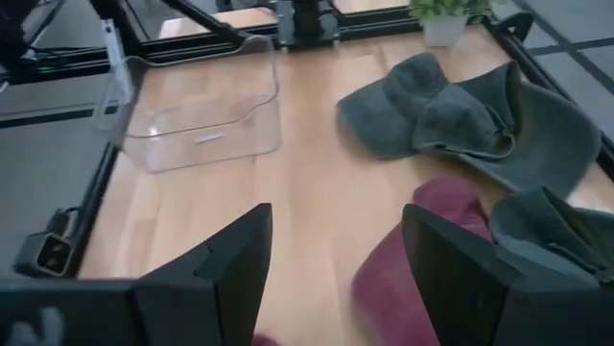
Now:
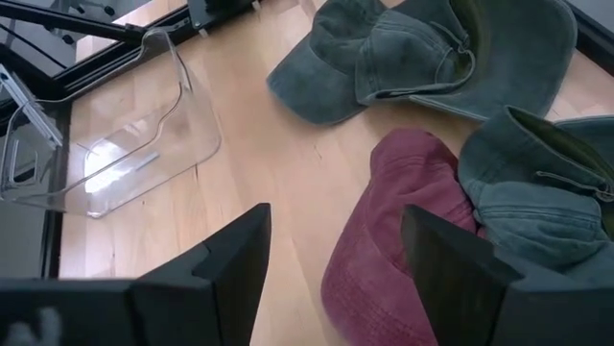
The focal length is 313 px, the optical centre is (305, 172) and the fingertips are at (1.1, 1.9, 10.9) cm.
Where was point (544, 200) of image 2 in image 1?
[556, 264]
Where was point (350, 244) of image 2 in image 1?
[385, 258]
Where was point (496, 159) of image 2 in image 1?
[520, 223]
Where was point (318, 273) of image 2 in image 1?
[348, 276]
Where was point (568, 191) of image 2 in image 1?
[576, 264]
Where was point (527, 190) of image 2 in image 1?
[544, 253]
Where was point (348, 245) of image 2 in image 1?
[383, 258]
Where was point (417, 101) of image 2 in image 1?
[465, 160]
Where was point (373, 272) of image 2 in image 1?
[404, 283]
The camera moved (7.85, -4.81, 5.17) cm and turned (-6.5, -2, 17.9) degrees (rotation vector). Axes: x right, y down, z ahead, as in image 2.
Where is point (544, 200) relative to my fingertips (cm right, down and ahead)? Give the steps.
In image 1: (556, 264)
Lens distortion: small
With the camera's turn undone = (556, 264) rotated by (6.5, 2, -17.9) degrees = (582, 145)
Shift in y = 145 − 200 = -55 px
Pixels from centre = 145 − 172 = -27 px
Depth = (focal length × move down − pixels from centre × move ahead) ÷ shift = (313 × (-4.81) − (-27) × 5.17) ÷ (-55) = (-1505.53 − (-139.59)) ÷ (-55) = -1365.94 ÷ (-55) = 24.8 cm
Right of the camera ≈ 19.2 cm
Down from the camera ≈ 2.2 cm
From the fingertips = (right, down, depth) − fingertips = (19.2, 2.2, 24.8) − (1.1, 1.9, 10.9) = (18.1, 0.3, 13.9) cm
Between the fingers? no
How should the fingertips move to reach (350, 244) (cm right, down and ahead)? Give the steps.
In image 1: (385, 258)
Lens distortion: small
With the camera's turn undone = (385, 258) rotated by (6.5, 2, -17.9) degrees = (412, 192)
Shift in x = 412 − 350 = 62 px
Pixels from centre = 412 − 305 = 107 px
Depth = (focal length × move right − pixels from centre × move ahead) ÷ shift = (313 × 7.85 − 107 × 5.17) ÷ 62 = (2457.05 − 553.19) ÷ 62 = 1903.86 ÷ 62 = 30.7 cm
Right of the camera = (x − centre x) × depth ÷ focal length = (350 − 305) × 30.7 ÷ 313 = 4.4 cm
Down from the camera = (y − centre y) × depth ÷ focal length = (244 − 172) × 30.7 ÷ 313 = 7.1 cm
From the fingertips = (right, down, depth) − fingertips = (4.4, 7.1, 30.7) − (1.1, 1.9, 10.9) = (3.3, 5.2, 19.8) cm
Between the fingers? no
